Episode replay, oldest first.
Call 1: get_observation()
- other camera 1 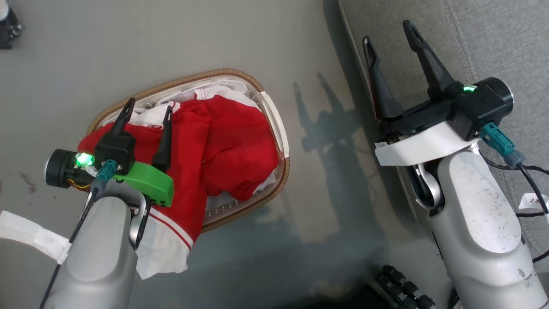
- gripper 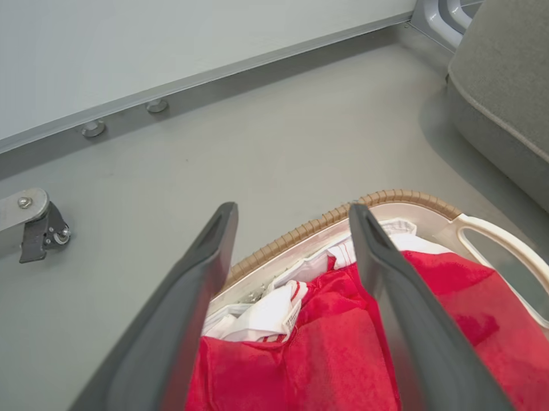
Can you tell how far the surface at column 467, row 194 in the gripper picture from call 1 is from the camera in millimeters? I'd estimate 410 mm.
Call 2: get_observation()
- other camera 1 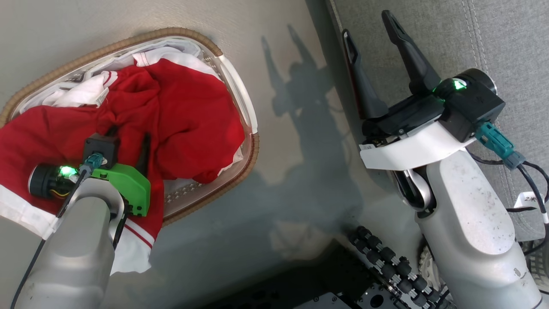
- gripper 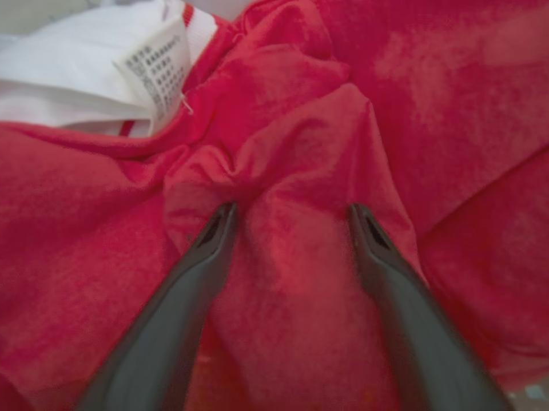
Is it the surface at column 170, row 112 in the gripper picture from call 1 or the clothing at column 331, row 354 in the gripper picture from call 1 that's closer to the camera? The clothing at column 331, row 354 in the gripper picture from call 1 is closer.
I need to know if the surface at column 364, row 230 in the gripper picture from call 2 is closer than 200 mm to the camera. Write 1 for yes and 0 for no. 1
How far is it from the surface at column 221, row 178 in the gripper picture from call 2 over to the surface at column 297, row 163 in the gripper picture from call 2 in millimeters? 28 mm or so.
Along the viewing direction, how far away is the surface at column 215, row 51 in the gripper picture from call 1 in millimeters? 416 mm.
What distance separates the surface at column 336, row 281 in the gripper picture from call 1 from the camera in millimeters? Maybe 255 mm.
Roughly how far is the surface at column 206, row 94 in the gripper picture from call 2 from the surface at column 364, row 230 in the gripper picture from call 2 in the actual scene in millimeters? Looks like 80 mm.
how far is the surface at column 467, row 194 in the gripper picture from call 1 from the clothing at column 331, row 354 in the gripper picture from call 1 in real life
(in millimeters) Best guess: 351 mm.
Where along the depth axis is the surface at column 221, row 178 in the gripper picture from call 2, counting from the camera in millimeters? It's about 103 mm away.
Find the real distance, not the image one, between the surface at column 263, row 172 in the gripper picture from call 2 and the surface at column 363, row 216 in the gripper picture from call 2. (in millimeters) About 38 mm.
